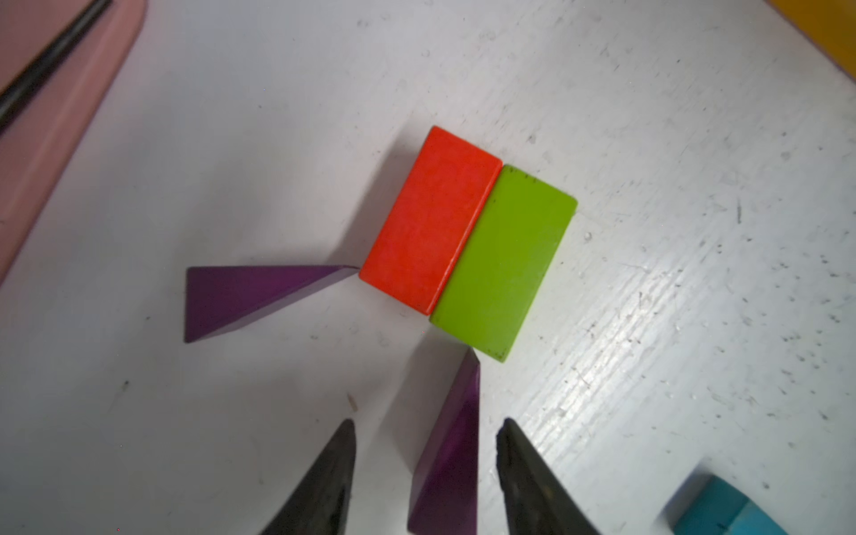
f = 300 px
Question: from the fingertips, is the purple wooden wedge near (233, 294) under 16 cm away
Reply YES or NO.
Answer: YES.

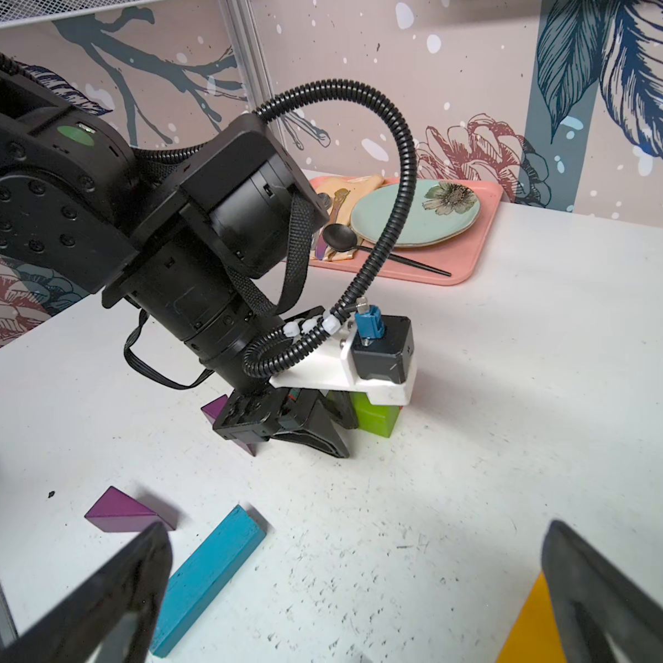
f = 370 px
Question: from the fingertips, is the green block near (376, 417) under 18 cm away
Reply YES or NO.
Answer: NO.

